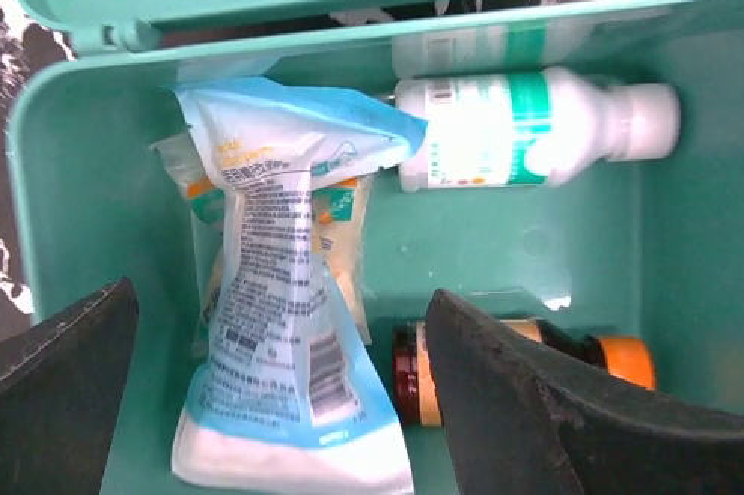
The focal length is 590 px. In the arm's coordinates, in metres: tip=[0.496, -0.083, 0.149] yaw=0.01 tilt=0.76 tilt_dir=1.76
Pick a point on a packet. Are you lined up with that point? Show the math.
Packet: at (286, 414)
Spot straight below the gripper: (300, 266)
Error right in the picture ≈ -0.004 m
Error up in the picture ≈ -0.050 m
Picture right, in the arm's axes = (cos(yaw), sin(yaw)) = (cos(0.01), sin(0.01)) = (1.000, 0.010)
Picture up, in the arm's axes = (-sin(yaw), cos(yaw)) = (-0.010, 1.000)
Move = error right · picture right + error up · picture up = -0.004 · (1.000, 0.010) + (-0.050) · (-0.010, 1.000) = (-0.004, -0.050) m
Goal = tip + move = (0.496, -0.083) + (-0.004, -0.050) = (0.492, -0.133) m
Length of the move = √((-0.004)² + (-0.050)²) = 0.050 m
Lined up (within 0.02 m)? 0.050 ≥ 0.02, so no
